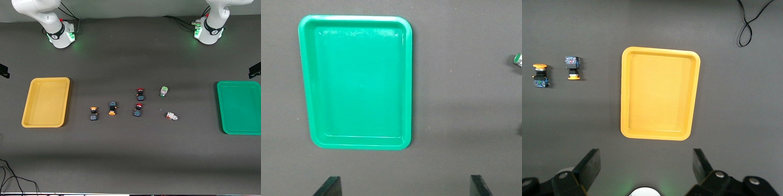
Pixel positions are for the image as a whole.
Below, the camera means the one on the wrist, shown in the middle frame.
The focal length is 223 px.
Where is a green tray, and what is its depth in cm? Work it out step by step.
Location: (356, 81)
Endpoints: (355, 16), (355, 149)
Span in the image = 149 − 16 = 133 px
Real span ≈ 33.2 cm
Depth = focal length × real span / span in the image = 223 × 33.2 / 133 = 55.7 cm
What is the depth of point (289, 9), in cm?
52.2
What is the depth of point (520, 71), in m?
0.559
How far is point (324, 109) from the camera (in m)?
0.584
